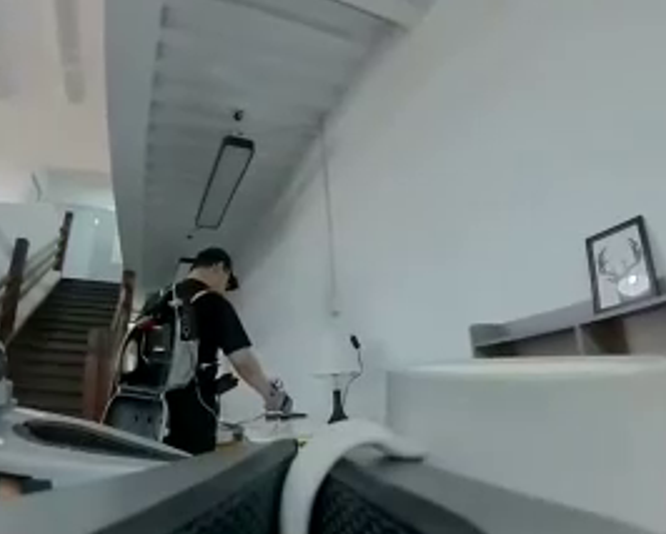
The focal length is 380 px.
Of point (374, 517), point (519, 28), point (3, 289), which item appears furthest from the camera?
point (3, 289)

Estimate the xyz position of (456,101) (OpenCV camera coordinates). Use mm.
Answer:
(466, -614, 1316)

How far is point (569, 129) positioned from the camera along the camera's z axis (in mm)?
895

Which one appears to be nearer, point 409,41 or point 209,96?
point 409,41

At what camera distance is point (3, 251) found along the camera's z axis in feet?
11.566

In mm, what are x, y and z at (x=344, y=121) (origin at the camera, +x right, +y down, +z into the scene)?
(73, -882, 2210)

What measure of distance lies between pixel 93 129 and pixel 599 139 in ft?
11.204

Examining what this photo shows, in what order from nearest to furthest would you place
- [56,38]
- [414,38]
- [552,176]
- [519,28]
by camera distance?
[552,176] < [519,28] < [414,38] < [56,38]

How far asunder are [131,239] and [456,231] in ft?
11.788

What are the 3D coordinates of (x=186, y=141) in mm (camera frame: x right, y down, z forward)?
(-1073, -926, 2587)

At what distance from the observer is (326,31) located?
6.084 feet

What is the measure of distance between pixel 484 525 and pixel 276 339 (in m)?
2.944

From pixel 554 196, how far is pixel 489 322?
40.8cm

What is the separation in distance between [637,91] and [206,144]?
2583 millimetres

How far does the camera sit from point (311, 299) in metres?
2.380

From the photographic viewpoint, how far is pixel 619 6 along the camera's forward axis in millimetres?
730

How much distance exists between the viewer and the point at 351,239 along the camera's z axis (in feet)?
6.493

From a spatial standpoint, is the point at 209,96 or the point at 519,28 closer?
the point at 519,28

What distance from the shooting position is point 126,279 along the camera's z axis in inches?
174.30

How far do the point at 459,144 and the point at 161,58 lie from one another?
171.4cm

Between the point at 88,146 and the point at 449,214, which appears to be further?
the point at 88,146

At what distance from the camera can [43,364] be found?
12.447 feet

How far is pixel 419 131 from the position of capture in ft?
4.965
